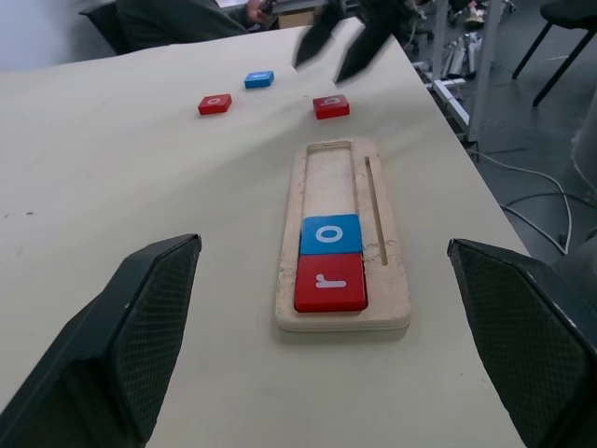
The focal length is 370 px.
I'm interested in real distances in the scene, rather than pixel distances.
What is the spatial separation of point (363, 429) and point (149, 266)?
0.305ft

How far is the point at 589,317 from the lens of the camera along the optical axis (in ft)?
0.201

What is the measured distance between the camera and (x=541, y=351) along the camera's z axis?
6.5cm

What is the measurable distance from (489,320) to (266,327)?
0.101 meters

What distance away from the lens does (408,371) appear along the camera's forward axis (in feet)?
0.446

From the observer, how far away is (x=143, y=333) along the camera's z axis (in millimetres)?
66

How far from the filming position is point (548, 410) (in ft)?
0.206

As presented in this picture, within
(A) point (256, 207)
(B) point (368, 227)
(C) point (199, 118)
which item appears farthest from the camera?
(C) point (199, 118)

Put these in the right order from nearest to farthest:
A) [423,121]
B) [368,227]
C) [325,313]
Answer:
[325,313] < [368,227] < [423,121]

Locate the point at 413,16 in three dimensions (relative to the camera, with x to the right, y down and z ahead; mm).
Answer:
(87, -160, 273)

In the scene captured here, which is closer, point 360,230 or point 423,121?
point 360,230

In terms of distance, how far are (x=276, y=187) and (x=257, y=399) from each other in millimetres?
140

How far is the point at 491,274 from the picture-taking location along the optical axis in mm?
81

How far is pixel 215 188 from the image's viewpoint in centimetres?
25.4

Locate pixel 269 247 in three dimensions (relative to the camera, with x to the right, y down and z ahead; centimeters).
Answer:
(-1.6, 1.1, 20.0)

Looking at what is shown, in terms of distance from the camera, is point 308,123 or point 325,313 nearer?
point 325,313

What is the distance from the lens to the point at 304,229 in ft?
0.625

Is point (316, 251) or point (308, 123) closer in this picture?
point (316, 251)

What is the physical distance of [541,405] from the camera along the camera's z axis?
0.065 m

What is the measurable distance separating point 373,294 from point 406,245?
0.041 meters

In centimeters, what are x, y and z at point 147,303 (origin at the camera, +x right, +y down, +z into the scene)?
(-2.8, 1.4, 6.7)
